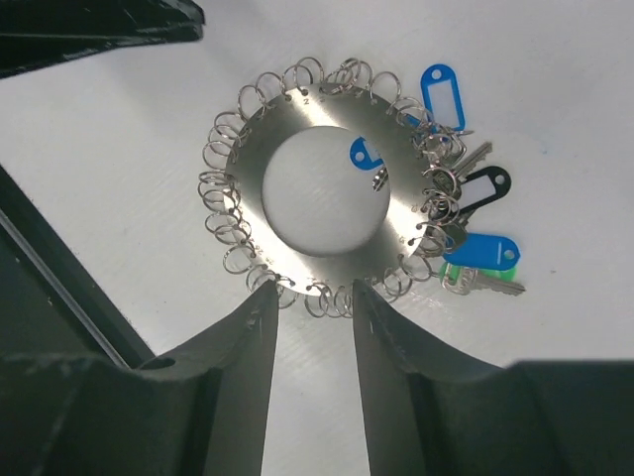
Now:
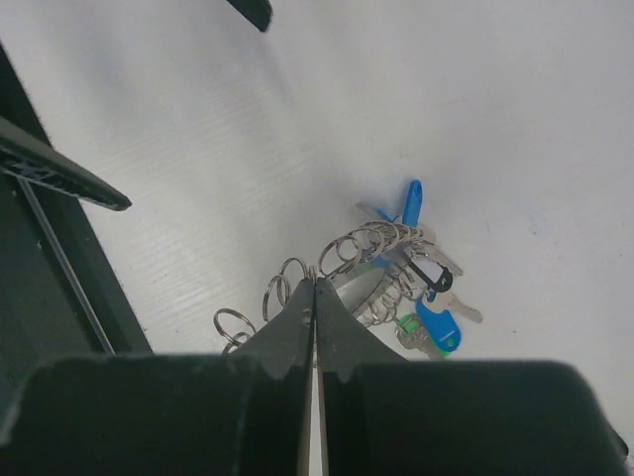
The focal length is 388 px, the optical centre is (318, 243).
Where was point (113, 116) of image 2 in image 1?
[78, 163]
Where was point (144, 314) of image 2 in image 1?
[156, 344]
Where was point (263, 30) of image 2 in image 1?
moved
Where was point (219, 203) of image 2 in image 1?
[194, 217]
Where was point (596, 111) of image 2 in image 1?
out of view
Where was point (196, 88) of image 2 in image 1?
[142, 111]
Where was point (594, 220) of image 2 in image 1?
[620, 115]
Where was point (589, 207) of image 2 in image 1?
[608, 101]
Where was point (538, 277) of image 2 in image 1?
[565, 201]
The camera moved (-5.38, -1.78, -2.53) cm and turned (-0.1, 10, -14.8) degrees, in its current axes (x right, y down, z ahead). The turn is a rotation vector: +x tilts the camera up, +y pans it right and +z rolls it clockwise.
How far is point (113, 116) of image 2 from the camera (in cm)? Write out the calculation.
In image 1: (78, 163)
Lens distortion: small
With the camera's turn undone = (78, 163) rotated by (0.1, -10, 14.8) degrees = (7, 76)
Parallax in x = 7 − 113 = -106 px
Pixels from centre = 7 − 318 = -311 px
Depth = (focal length × move right − pixels from centre × move ahead) / parallax = (388 × (-5.38) − (-311) × (-2.53)) / (-106) = (-2087.44 − 786.83) / (-106) = -2874.27 / (-106) = 27.1 cm
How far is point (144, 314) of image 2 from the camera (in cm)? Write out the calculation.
In image 1: (156, 344)
Lens distortion: small
With the camera's turn undone = (156, 344) rotated by (0.1, -10, 14.8) degrees = (47, 295)
Parallax in x = 47 − 144 = -97 px
Pixels from centre = 47 − 318 = -271 px
Depth = (focal length × move right − pixels from centre × move ahead) / parallax = (388 × (-5.38) − (-271) × (-2.53)) / (-97) = (-2087.44 − 685.63) / (-97) = -2773.07 / (-97) = 28.6 cm
